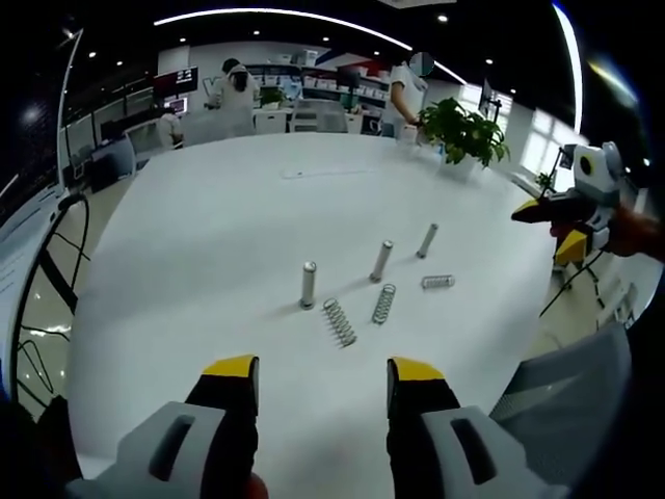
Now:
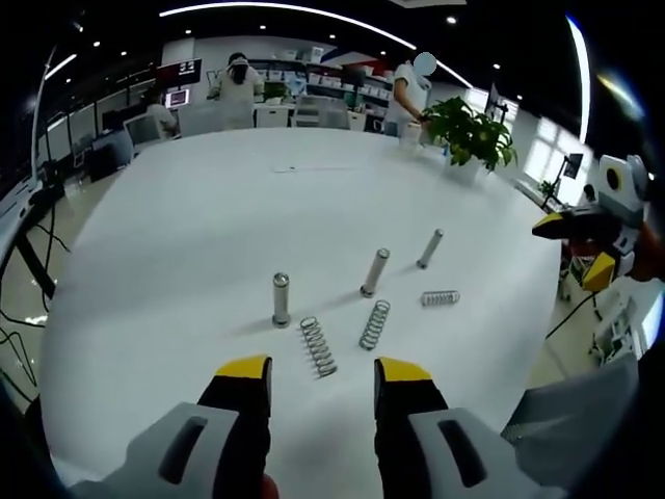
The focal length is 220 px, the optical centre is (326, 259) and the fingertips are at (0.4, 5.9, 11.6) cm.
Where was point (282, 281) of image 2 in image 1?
[312, 267]
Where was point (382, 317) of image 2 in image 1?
[390, 297]
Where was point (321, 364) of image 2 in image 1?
[343, 336]
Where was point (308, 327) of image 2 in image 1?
[330, 307]
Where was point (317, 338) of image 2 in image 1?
[338, 315]
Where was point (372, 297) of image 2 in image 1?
[380, 282]
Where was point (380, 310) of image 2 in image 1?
[388, 292]
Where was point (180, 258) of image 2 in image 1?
[199, 259]
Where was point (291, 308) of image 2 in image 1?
[316, 292]
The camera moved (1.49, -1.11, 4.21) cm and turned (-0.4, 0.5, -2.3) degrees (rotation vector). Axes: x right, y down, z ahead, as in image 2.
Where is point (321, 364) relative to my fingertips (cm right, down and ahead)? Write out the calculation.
In image 1: (343, 336)
Lens distortion: too large to triangulate
Estimated depth ≈ 16.7 cm
Right of the camera ≈ -0.4 cm
Down from the camera ≈ 8.7 cm
From the fingertips = (right, down, depth) - fingertips = (-0.4, 8.7, 16.7) - (0.4, 5.9, 11.6) = (-0.8, 2.8, 5.1) cm
Between the fingers? no
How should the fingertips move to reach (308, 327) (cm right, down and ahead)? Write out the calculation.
In image 1: (330, 307)
Lens distortion: too large to triangulate
Estimated depth ≈ 19.2 cm
Right of the camera ≈ -1.7 cm
Down from the camera ≈ 6.2 cm
From the fingertips = (right, down, depth) - fingertips = (-1.7, 6.2, 19.2) - (0.4, 5.9, 11.6) = (-2.1, 0.3, 7.6) cm
Between the fingers? no
